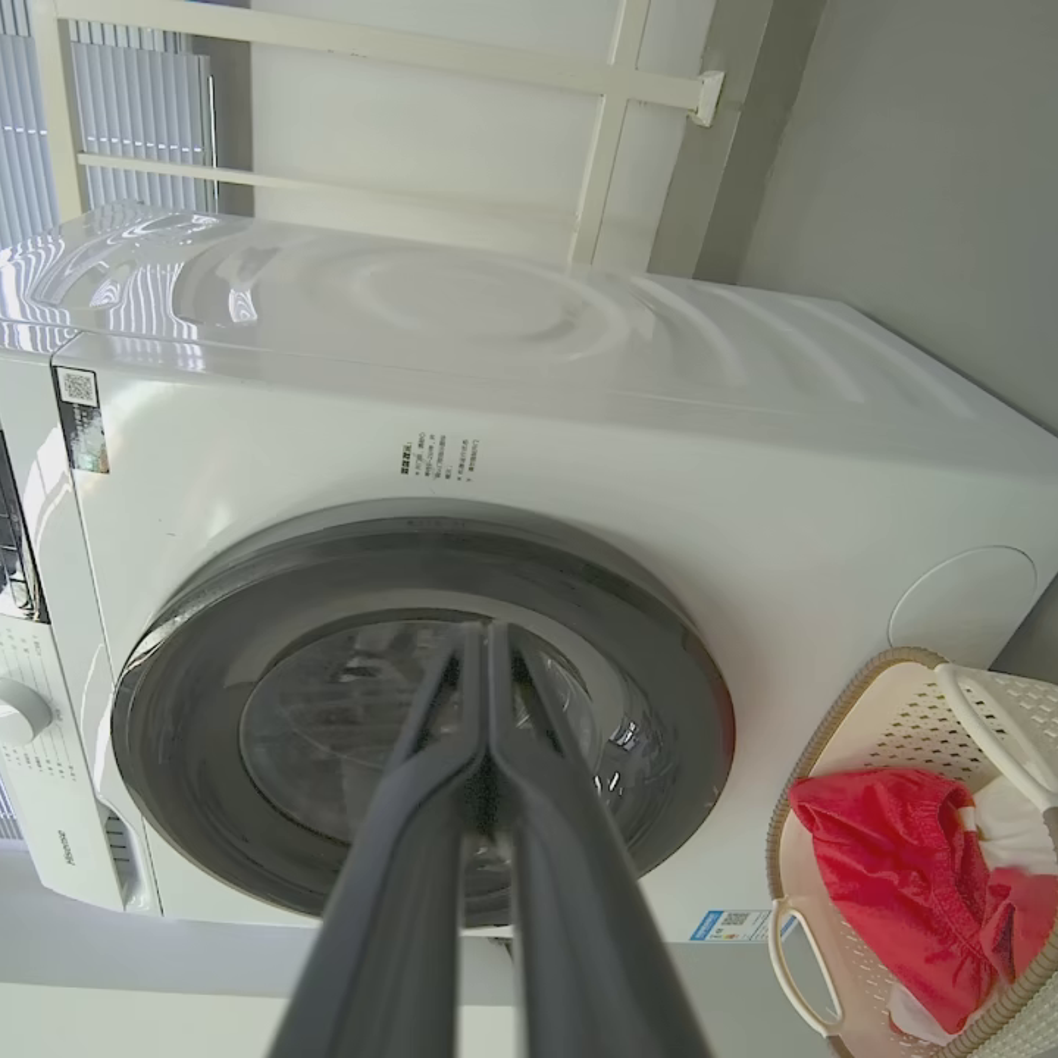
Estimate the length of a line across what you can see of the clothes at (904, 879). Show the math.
Physical span ≈ 10.8 cm
Edge pixels: (853, 931), (961, 823)
Span in pixels = √((961 − 853)² + (931 − 823)²) = 153 px
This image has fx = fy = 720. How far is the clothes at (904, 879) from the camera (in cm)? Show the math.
Distance = focal length × physical span ÷ span in pixels = 720 × 10.8 ÷ 153 = 50.8 cm
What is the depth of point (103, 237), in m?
0.617
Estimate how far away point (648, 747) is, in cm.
52.9
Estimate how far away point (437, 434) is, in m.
0.426
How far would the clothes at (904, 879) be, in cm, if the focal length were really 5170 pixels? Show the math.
Distance = focal length × physical span ÷ span in pixels = 5170 × 10.8 ÷ 153 = 364.9 cm
